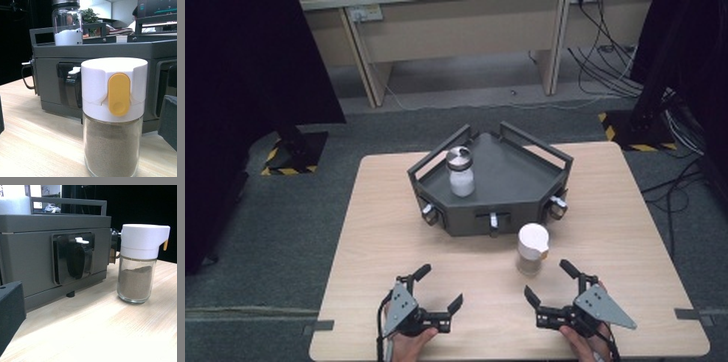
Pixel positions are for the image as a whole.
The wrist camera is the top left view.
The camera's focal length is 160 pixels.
[request] Say how far the spot at <57, 93> is from the grey six-sided tray rack at <130, 46>. Give it in centimetres.
[reply] 15.2
[request] Estimate, in the real 3D scene, the distance from the white cap at <114, 115> to the spot at <55, 74>. Give it in centimetres.
[reply] 17.4
[request] Give me the depth of the grey six-sided tray rack at <130, 46>. Give it in centimetres.
[reply] 21.2
[request] Would you say the spot at <116, 72> is behind the spot at <55, 74>, depth-wise, from the camera's view?
[reply] Nope.
[request] What's the distance to the white cap at <114, 115> from the camera position, in centimetres?
[reply] 13.4
[request] Give the depth of the spot at <158, 65> relative to the camera. Give it in centimetres.
[reply] 20.9
[request] Determine whether the spot at <153, 103> is located at a distance greater than 40 cm from the camera.
[reply] Nope.
[request] Depth to the spot at <57, 93>, please. Give it in centimetres.
[reply] 29.5
